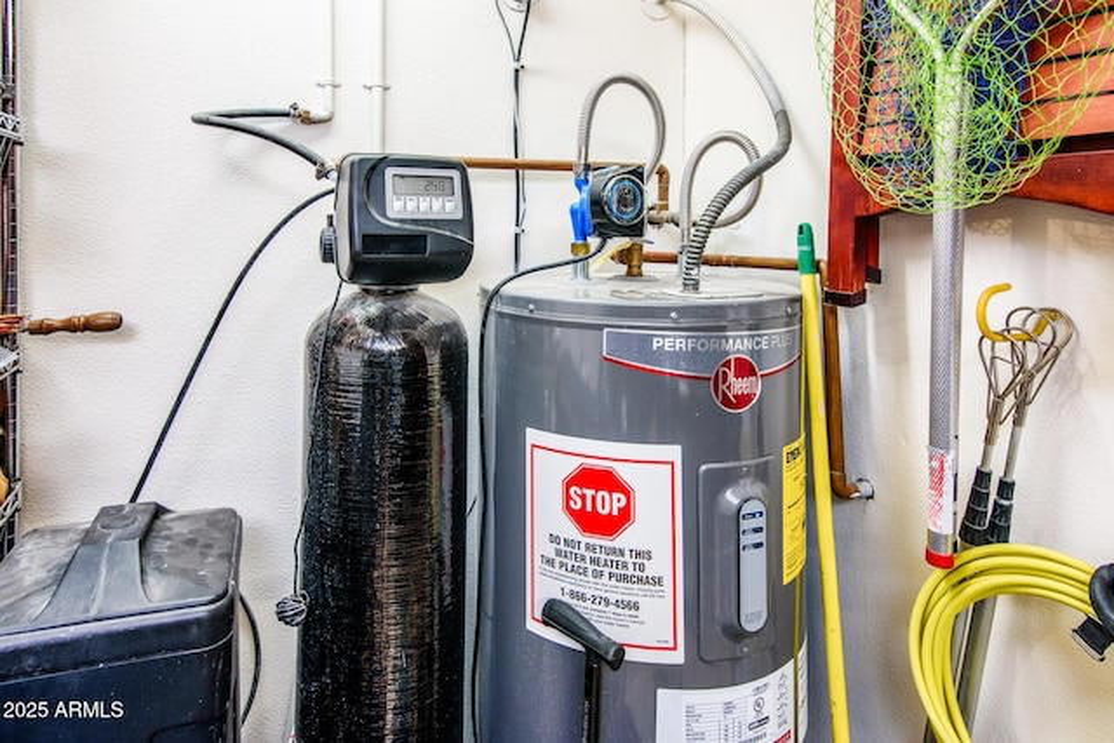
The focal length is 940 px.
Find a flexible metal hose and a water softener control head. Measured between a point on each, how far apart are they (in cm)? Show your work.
Flexible metal hose: pixel (691, 173), depth ~ 172.4 cm
Water softener control head: pixel (401, 220), depth ~ 147.6 cm
Difference across the image ~ 50.6 cm
Depth difference = 172.4 - 147.6 = 24.8 cm
Straight-line distance = sqrt(difference across the image**2 + depth difference**2) = sqrt(50.6**2 + 24.8**2) = 56.4 cm
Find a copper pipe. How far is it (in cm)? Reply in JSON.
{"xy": [827, 357], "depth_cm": 177.3}
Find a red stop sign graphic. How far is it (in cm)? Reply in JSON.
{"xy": [597, 502], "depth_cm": 140.0}
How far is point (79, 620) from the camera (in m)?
1.231
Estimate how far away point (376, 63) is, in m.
1.819
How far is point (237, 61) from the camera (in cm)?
175.3
